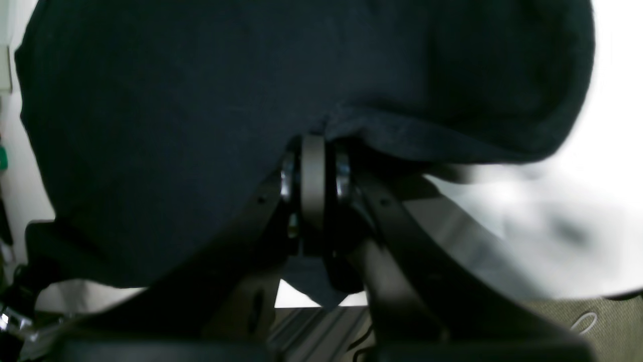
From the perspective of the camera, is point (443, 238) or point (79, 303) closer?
point (443, 238)

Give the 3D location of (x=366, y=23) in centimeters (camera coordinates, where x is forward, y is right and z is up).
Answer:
(14.6, 2.4, 8.4)

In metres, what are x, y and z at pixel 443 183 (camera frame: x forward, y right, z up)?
(0.146, 0.065, -0.001)

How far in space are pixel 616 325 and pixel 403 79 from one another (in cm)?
99.7

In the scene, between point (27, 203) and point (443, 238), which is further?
point (27, 203)

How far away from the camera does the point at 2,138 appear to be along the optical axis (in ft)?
1.83

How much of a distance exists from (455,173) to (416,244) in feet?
0.32

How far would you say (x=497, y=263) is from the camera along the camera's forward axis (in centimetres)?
15.1

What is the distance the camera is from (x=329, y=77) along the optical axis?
0.16 metres

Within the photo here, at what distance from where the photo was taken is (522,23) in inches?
4.57

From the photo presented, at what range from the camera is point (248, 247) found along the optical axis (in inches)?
2.62

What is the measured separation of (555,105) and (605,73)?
29 millimetres

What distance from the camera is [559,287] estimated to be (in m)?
0.14

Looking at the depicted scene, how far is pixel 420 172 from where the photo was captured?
0.481 feet

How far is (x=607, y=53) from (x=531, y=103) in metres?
0.04

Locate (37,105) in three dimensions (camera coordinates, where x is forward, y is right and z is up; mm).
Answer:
(383, -402, 107)

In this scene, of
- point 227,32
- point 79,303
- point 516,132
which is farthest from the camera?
point 79,303

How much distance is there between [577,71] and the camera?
111mm

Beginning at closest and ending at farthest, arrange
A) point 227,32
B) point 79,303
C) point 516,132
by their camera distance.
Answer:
1. point 516,132
2. point 227,32
3. point 79,303

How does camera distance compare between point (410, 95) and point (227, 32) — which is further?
point (227, 32)

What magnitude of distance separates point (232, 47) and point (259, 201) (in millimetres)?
151

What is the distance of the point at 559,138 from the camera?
0.387 ft
